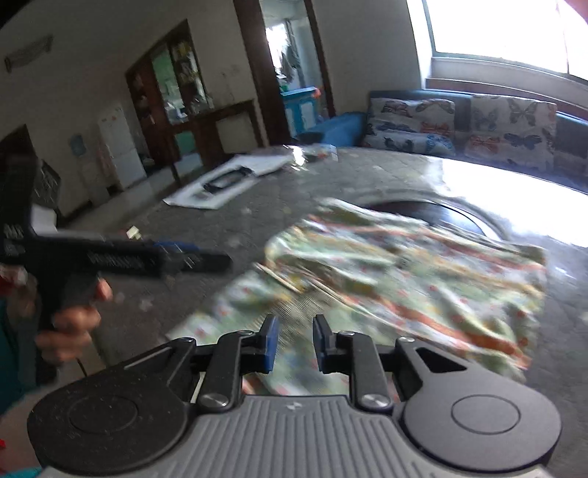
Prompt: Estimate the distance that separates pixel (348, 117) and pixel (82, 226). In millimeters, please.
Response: Around 3737 millimeters.

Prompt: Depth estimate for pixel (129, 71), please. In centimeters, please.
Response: Looks like 329.3 centimeters.

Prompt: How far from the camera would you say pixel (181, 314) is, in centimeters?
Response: I'd say 29.2 centimeters.

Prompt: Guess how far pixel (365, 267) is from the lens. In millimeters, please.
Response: Looks like 293 millimeters.

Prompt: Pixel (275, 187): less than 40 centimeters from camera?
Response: no

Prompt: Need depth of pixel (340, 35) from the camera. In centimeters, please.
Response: The depth is 157.7 centimeters.

